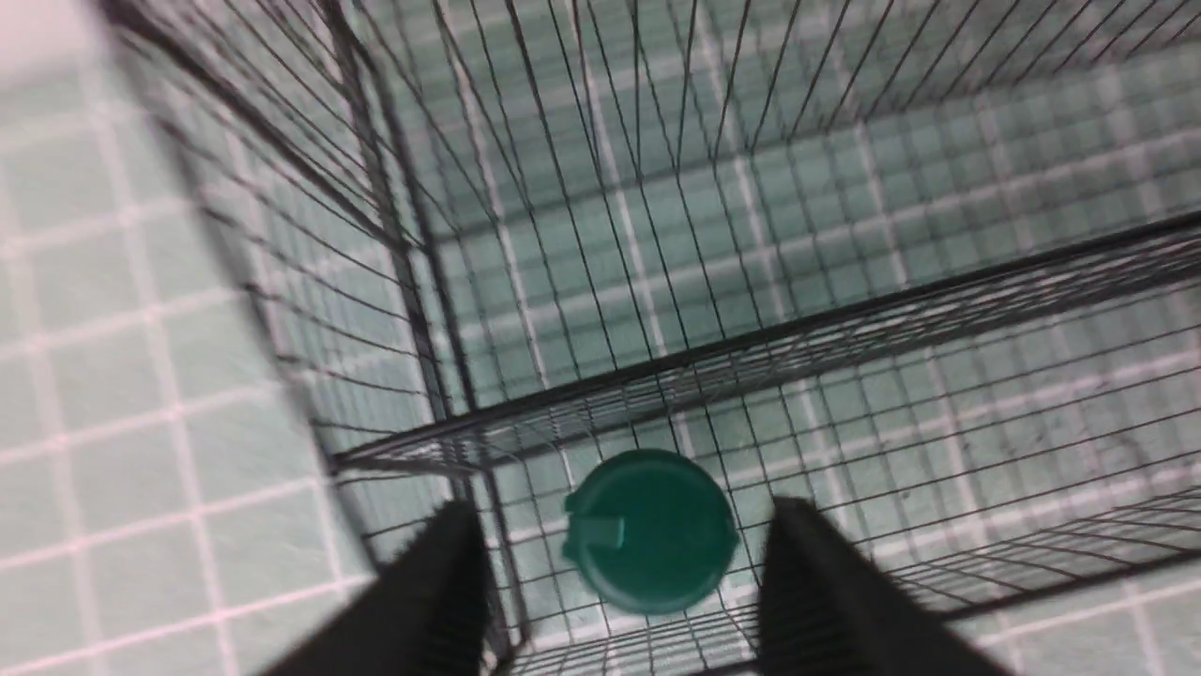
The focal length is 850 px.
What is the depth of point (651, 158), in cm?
34.5
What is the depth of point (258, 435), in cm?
33.3
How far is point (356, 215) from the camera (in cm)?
34.2
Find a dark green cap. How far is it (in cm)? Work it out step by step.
Pixel: (649, 531)
Edges: (596, 467), (704, 598)
Size in pixels = √((704 − 596)² + (598 − 467)²) = 170 px
True size ≈ 3.8 cm
Depth = focal length × true size / size in pixels = 850 × 3.8 / 170 = 19.0 cm
